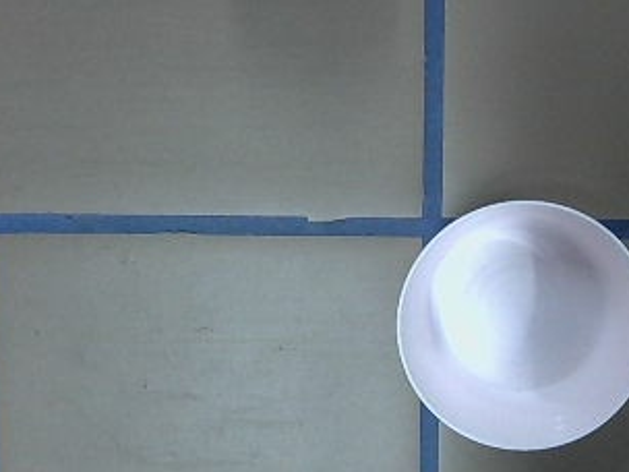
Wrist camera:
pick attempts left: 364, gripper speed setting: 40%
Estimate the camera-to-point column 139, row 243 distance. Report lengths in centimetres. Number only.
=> 50.9
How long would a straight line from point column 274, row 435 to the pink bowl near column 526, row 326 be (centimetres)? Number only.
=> 14.5
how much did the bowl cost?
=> can't tell from a photo
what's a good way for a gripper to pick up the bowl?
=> pinch it gently by the rim
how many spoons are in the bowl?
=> there are no spoons in the bowl.
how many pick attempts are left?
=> there are 364 pick attempts left.
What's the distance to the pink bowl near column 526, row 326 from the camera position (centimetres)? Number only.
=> 47.9
